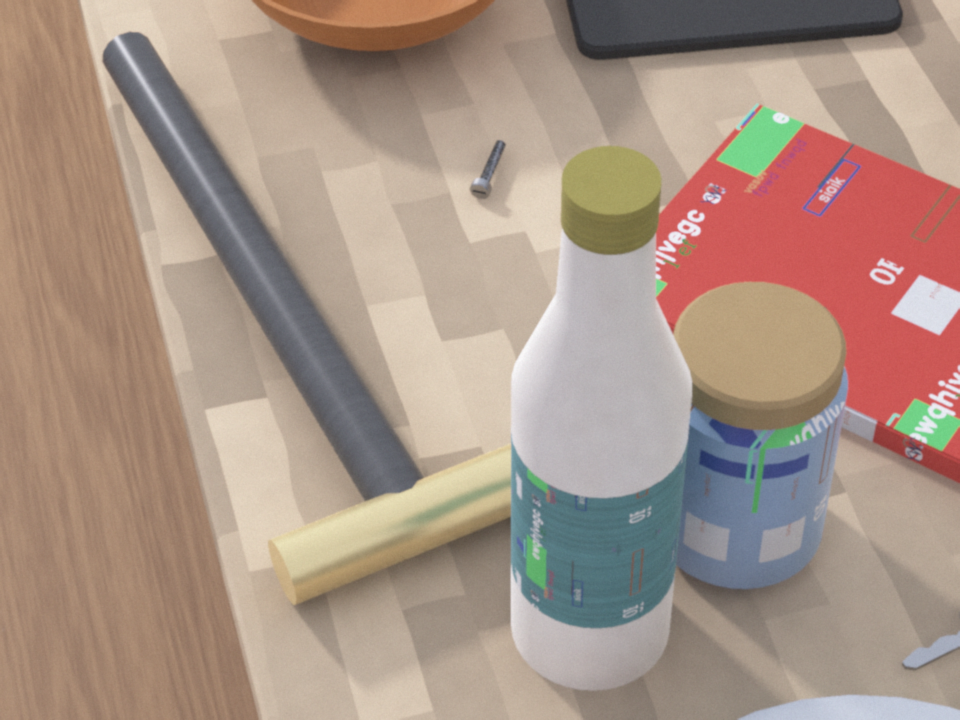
Question: How long would a straight line from point 65,456 to the hammer at 312,362 be? I need it in mm. Leave out the unit.
Answer: 955

Question: Order point 106,172 and the bolt at 483,182 by distance to the camera: which is closest?
Answer: bolt at 483,182

Question: Point 628,481 is how far from the bolt at 483,182? I need it in mm. Leave out the unit.
Answer: 289

Question: Which is at less depth: the hammer at 312,362 or the jar at 758,432?
Answer: jar

Question: Find the distance between the bottle at 599,440 and the camera. I need it in mm. Leave out the unit.
Answer: 699

